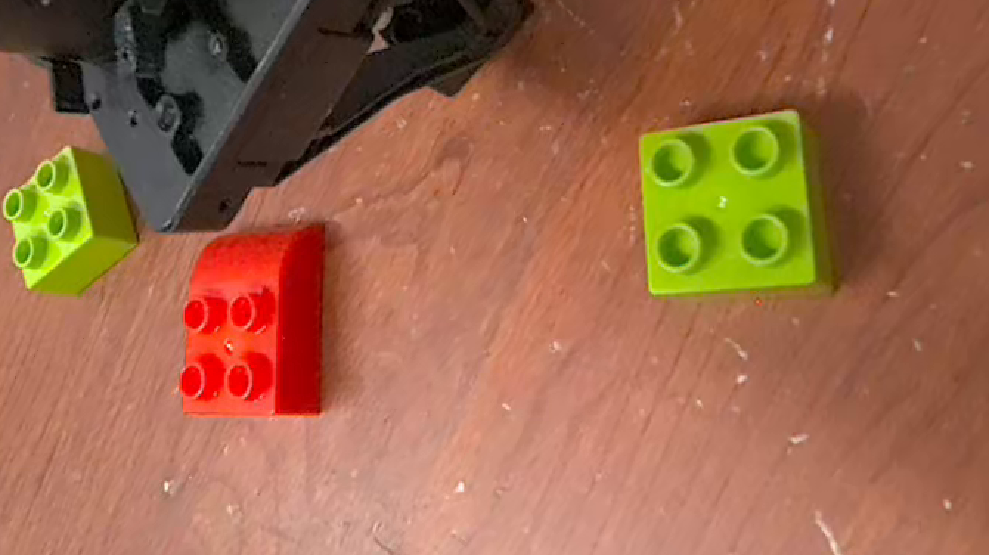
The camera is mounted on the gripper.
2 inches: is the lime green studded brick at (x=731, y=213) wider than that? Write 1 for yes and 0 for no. 0
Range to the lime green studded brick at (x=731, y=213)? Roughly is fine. 8 inches or so.
